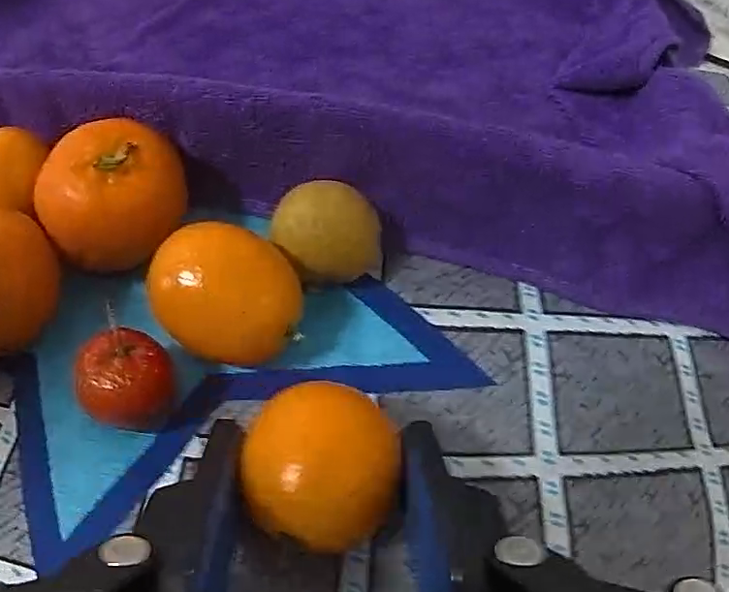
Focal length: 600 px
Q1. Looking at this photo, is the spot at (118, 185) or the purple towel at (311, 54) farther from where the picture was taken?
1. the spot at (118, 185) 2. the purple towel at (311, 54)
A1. 2. the purple towel at (311, 54)

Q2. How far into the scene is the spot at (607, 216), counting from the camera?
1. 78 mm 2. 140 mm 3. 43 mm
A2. 2. 140 mm

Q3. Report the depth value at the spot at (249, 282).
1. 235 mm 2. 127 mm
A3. 2. 127 mm

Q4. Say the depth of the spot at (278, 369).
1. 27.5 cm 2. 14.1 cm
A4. 2. 14.1 cm

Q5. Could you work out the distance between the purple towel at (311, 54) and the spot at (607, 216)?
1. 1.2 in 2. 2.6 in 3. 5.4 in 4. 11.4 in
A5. 3. 5.4 in

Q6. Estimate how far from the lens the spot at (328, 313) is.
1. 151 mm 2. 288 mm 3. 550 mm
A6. 1. 151 mm

